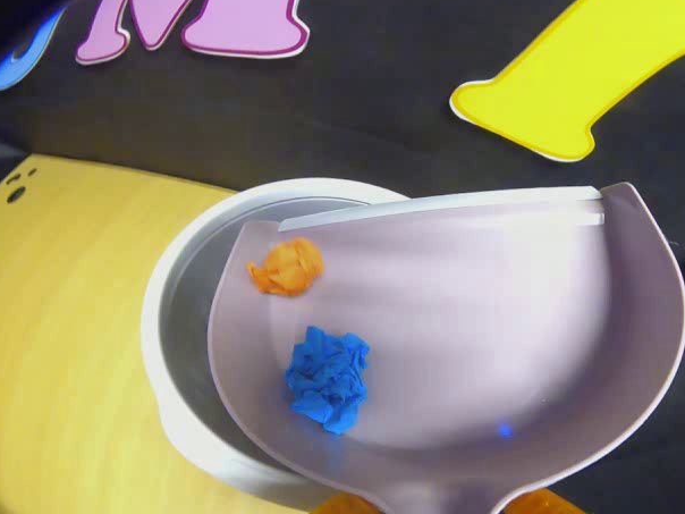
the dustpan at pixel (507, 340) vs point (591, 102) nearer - The dustpan at pixel (507, 340)
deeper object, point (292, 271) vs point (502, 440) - Point (292, 271)
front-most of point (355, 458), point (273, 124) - Point (355, 458)
